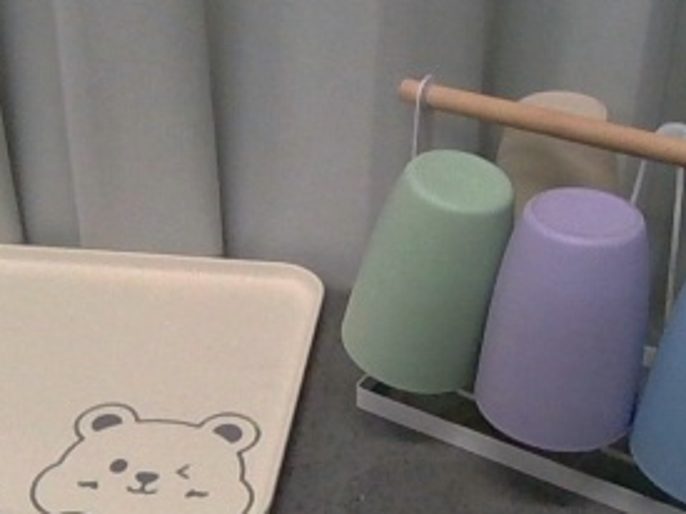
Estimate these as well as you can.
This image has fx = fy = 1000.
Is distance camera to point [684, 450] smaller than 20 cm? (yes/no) no
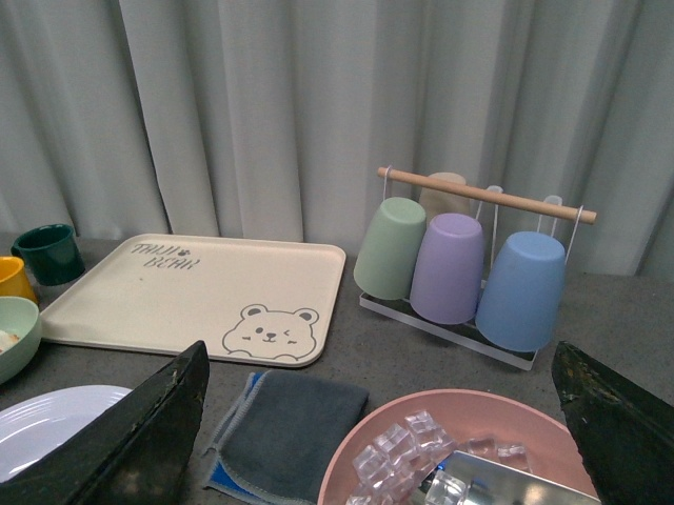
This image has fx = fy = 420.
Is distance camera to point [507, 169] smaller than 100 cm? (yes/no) yes
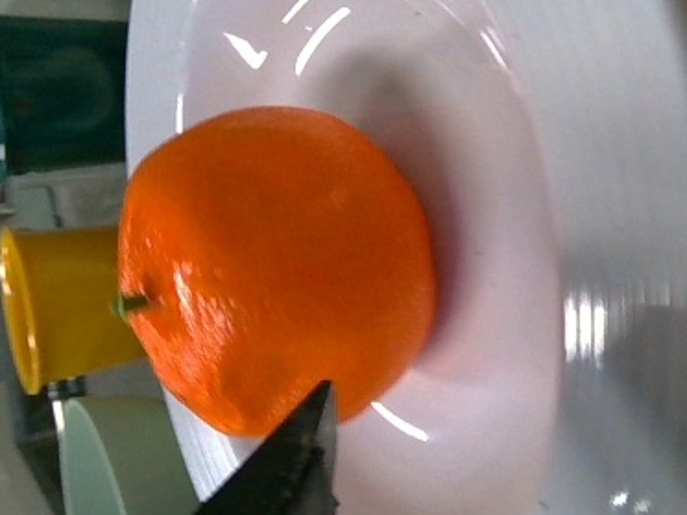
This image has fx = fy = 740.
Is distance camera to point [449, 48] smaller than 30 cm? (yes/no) yes
